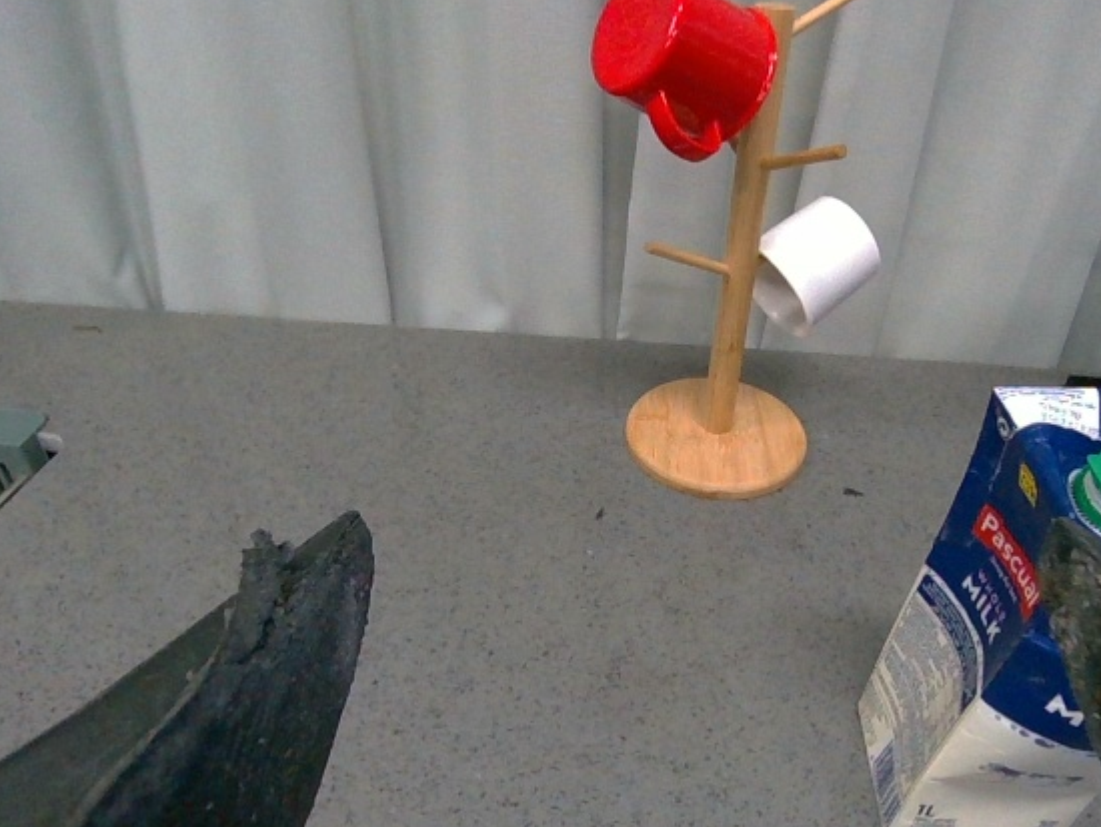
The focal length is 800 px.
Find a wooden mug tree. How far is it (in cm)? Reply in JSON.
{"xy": [713, 435], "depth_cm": 56.8}
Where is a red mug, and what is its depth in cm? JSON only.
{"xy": [691, 55], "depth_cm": 37.6}
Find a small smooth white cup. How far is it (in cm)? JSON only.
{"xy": [819, 255], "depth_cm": 49.5}
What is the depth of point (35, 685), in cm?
38.8
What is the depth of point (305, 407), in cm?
58.9
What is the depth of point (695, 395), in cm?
60.9
